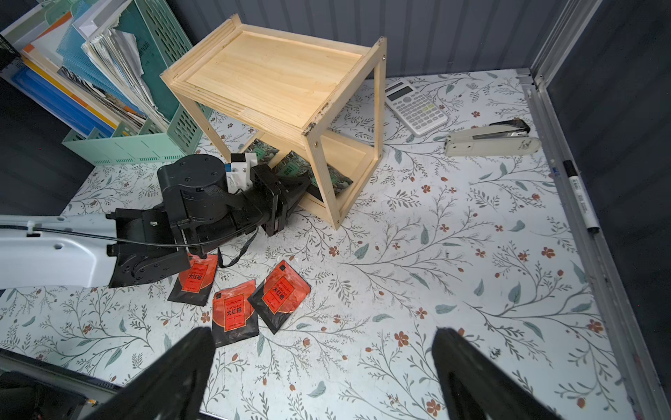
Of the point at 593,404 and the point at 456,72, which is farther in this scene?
the point at 456,72

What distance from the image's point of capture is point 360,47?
32.9 cm

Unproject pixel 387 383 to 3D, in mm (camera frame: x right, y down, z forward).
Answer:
(86, 227, 322)

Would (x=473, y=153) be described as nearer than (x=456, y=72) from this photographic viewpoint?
Yes

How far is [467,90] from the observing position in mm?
546

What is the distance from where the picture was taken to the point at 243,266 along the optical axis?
44.7cm

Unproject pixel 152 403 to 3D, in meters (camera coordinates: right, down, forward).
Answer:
(-0.044, 0.047, 0.060)

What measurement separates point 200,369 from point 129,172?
0.753 m

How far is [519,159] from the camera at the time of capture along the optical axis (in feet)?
1.452

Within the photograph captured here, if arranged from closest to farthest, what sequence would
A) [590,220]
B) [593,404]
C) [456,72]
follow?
[593,404]
[590,220]
[456,72]

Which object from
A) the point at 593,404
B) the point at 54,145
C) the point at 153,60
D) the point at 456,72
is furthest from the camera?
the point at 54,145

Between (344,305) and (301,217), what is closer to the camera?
(344,305)

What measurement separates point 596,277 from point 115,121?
100.4 centimetres

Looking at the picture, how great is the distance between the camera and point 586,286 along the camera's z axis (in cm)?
33.2

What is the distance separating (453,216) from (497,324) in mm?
162

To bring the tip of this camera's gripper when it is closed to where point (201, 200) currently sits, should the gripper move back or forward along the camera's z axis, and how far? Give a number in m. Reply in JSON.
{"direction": "forward", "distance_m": 0.191}

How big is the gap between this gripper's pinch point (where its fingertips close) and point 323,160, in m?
0.223

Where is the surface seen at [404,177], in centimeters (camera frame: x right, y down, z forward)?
(15.9, -5.3, 47.2)

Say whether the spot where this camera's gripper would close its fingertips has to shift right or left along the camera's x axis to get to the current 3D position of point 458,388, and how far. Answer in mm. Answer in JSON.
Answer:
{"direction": "right", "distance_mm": 47}

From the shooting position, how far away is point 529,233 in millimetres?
379

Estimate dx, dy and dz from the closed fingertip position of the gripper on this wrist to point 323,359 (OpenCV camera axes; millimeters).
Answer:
(-4, 163, 255)

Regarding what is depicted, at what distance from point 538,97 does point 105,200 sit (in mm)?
1050

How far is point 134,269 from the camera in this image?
282 mm

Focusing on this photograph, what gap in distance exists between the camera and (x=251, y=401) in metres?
0.342

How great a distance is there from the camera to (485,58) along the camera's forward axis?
575 millimetres

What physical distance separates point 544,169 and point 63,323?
953mm

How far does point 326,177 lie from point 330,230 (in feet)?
0.492
